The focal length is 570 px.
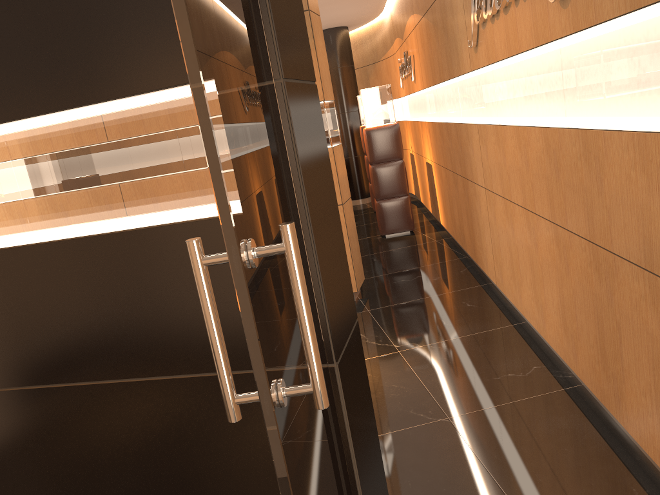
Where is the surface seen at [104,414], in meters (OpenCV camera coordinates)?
(-0.81, 0.59, 2.04)

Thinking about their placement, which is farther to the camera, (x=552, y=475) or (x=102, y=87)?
(x=552, y=475)

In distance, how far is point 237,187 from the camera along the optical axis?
2.92 ft

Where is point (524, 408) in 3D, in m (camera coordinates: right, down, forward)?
(1.05, 0.87, 3.08)

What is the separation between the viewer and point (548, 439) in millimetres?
2777

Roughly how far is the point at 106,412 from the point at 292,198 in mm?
1099

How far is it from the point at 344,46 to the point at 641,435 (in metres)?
9.39

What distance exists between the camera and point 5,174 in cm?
189

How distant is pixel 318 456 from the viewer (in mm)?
1276

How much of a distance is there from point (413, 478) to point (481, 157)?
108 inches

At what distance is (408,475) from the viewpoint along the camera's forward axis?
106 inches

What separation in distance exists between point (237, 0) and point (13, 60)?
0.97 meters

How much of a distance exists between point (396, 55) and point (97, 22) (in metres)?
8.58

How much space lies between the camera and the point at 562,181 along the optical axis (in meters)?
2.85

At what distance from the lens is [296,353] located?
121cm

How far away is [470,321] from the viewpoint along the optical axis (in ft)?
14.4

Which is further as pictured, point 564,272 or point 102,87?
point 564,272

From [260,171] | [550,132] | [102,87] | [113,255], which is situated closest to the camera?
[260,171]

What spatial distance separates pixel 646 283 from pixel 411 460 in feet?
4.52

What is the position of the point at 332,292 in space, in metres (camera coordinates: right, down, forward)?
(0.01, 0.15, 1.86)

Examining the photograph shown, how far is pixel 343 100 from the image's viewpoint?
35.2 feet

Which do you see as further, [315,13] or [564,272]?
[315,13]

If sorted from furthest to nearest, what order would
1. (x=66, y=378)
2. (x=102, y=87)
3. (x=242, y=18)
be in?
(x=66, y=378), (x=102, y=87), (x=242, y=18)
